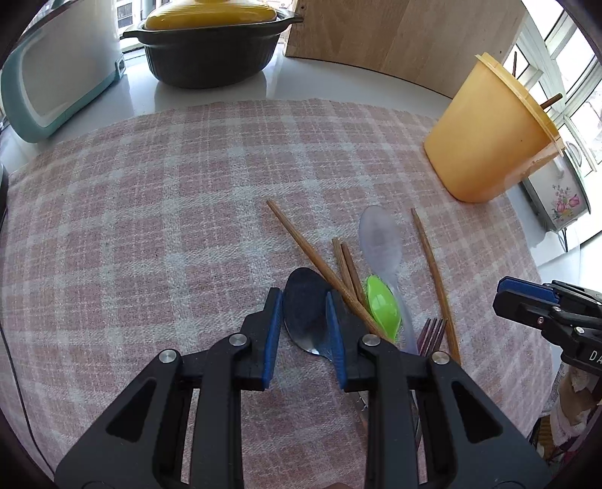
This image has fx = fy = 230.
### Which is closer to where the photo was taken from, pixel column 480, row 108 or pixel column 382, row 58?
pixel column 480, row 108

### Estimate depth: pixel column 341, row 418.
105 millimetres

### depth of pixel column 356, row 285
137 millimetres

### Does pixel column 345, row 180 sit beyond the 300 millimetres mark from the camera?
no

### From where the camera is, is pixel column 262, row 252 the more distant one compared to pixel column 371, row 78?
no

